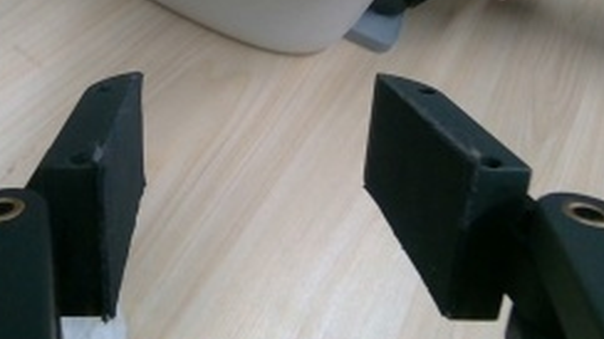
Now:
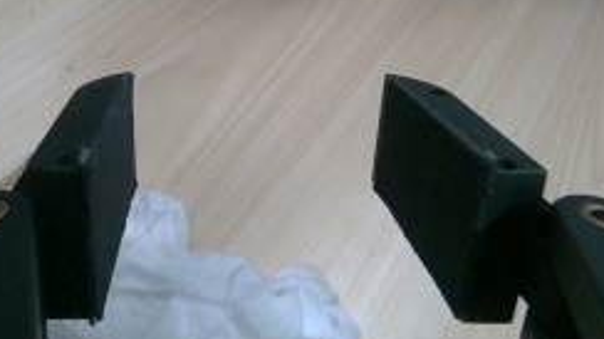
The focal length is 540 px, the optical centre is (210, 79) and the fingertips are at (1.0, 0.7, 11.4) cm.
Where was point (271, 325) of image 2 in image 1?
out of view
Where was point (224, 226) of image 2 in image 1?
[161, 319]
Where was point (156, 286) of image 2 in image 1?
out of view
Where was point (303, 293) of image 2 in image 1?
out of view
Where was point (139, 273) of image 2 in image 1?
out of view
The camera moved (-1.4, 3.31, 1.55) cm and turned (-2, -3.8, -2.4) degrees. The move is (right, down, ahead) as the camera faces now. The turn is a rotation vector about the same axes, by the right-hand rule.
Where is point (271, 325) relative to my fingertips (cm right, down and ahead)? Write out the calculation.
Match in image 1: out of view, so can't triangulate
Depth ≈ 17.3 cm
Right of the camera = (x - centre x) × depth / focal length = (271 - 210) × 17.3 / 540 = 2.0 cm
Down from the camera = (y - centre y) × depth / focal length = (325 - 79) × 17.3 / 540 = 7.9 cm
Offset = (right, down, depth) - fingertips = (2.0, 7.9, 17.3) - (1.0, 0.7, 11.4) = (1.0, 7.2, 5.9) cm
Between the fingers? no
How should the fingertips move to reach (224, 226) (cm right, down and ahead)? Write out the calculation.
Match in image 1: (161, 319)
Lens distortion: small
Corrected for the turn = (161, 319) rotated by (2, 3.8, 2.4) degrees = (188, 294)
Shift in y = 294 - 226 = 68 px
Pixels from centre = 294 - 79 = 215 px
Depth = (focal length × move down - pixels from centre × move ahead) / shift = (540 × 3.31 - 215 × 1.55) / 68 = (1787.4 - 333.25) / 68 = 1454.15 / 68 = 21.4 cm
Right of the camera = (x - centre x) × depth / focal length = (224 - 210) × 21.4 / 540 = 0.6 cm
Down from the camera = (y - centre y) × depth / focal length = (226 - 79) × 21.4 / 540 = 5.8 cm
Offset = (right, down, depth) - fingertips = (0.6, 5.8, 21.4) - (1.0, 0.7, 11.4) = (-0.4, 5.1, 10.0) cm
Between the fingers? no
